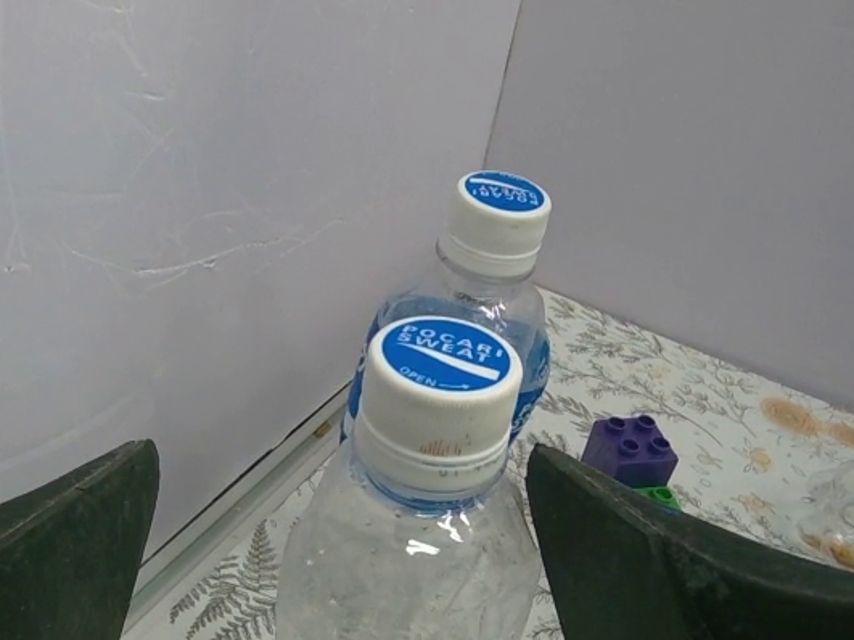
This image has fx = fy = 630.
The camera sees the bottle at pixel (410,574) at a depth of 6 inches.
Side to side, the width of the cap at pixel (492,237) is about 1 inch.
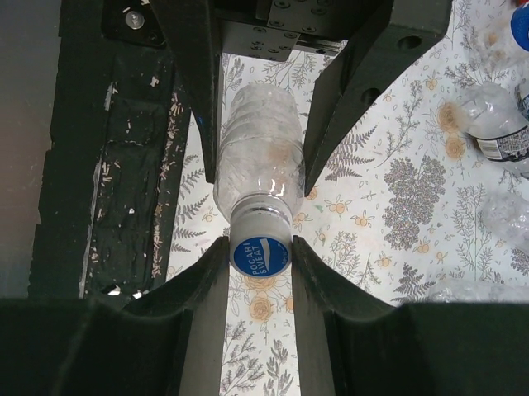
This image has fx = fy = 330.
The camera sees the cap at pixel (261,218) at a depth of 6 inches.
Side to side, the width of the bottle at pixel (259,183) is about 2 inches.
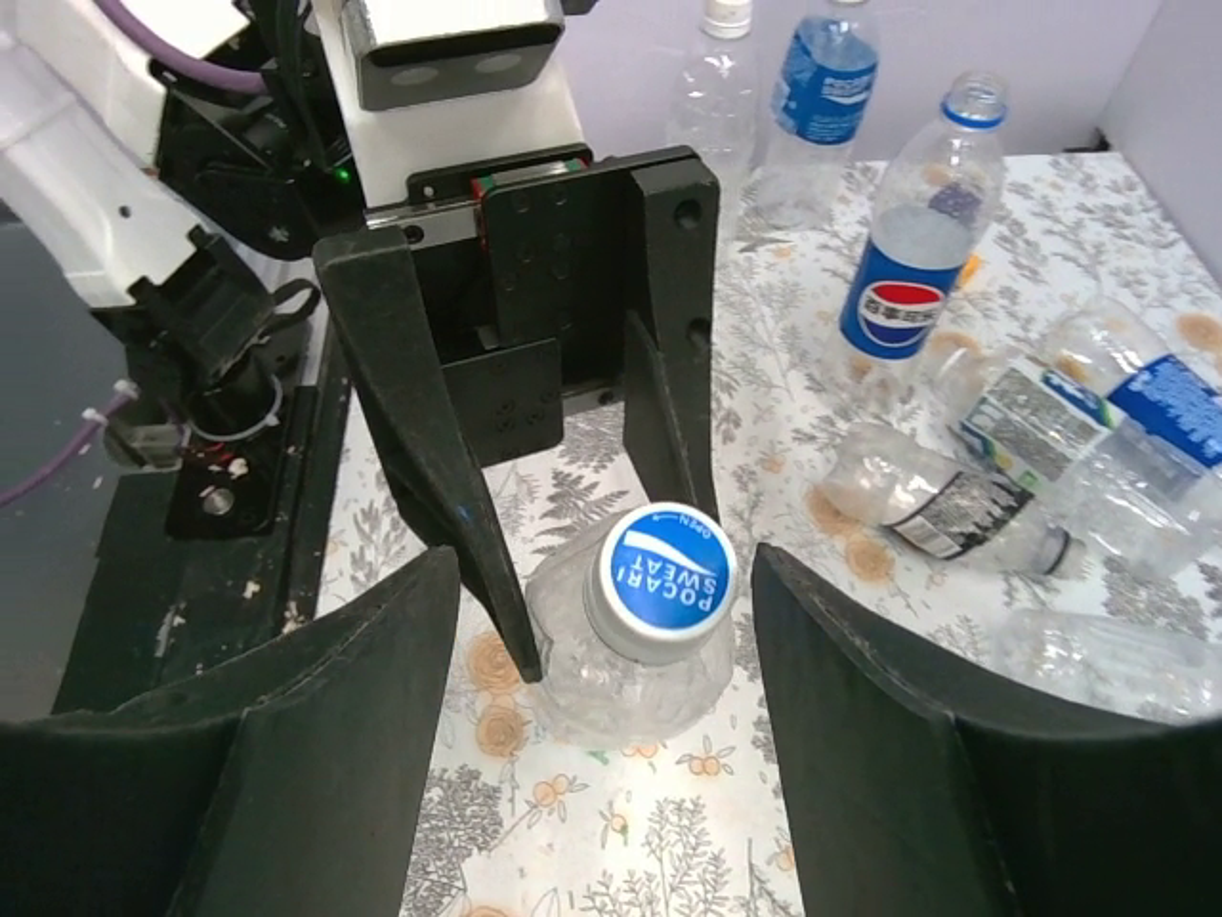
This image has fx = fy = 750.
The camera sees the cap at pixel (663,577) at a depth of 6 inches.
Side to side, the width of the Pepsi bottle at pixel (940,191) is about 2 inches.
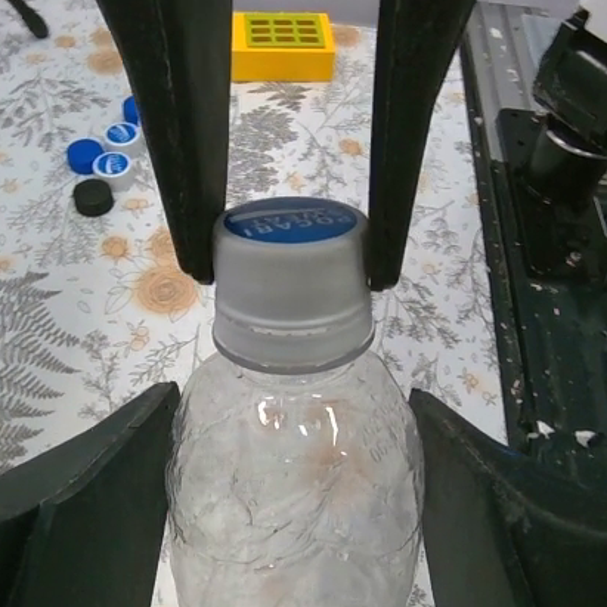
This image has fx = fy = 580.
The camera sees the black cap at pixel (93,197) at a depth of 17 inches.
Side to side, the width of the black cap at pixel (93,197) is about 1 inch.
